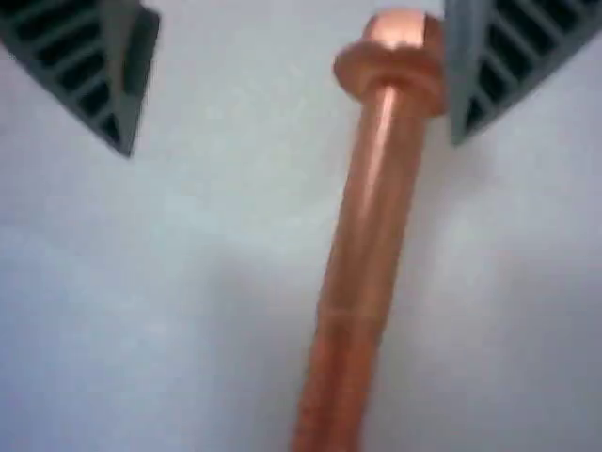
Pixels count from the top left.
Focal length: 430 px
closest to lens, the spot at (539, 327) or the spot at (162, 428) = The spot at (539, 327).
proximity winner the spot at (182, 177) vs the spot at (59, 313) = The spot at (182, 177).
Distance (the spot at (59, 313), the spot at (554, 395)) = 19.6 centimeters.
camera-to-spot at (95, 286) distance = 15.2 centimeters.
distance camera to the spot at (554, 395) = 17.3 centimeters.
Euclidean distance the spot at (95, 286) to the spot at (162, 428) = 7.3 centimeters.
